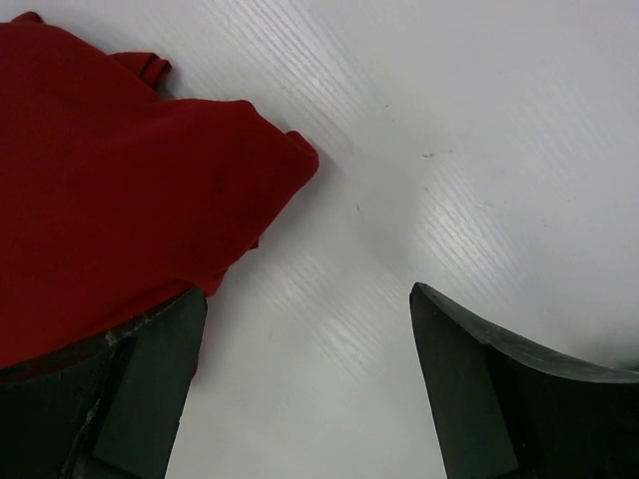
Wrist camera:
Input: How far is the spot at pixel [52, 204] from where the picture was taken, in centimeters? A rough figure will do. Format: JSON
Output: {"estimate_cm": 20}
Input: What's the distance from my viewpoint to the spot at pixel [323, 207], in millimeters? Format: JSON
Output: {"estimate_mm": 242}
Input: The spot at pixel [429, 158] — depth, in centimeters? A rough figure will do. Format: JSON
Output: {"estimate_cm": 23}
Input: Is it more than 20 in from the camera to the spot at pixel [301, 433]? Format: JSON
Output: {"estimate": false}
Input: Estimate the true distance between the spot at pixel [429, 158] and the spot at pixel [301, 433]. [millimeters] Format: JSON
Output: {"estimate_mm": 212}
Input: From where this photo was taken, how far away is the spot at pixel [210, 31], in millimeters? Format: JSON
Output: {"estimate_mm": 226}
